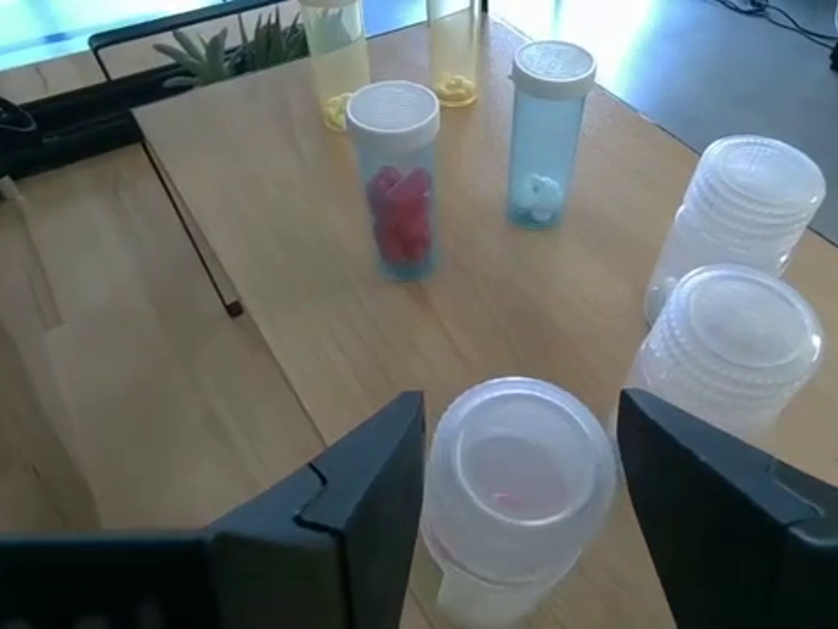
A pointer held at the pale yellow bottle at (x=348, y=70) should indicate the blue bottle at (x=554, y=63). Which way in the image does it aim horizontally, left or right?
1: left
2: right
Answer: 2
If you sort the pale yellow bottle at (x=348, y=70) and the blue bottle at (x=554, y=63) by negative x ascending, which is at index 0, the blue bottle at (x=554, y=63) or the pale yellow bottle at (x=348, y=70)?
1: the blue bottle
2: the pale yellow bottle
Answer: 1
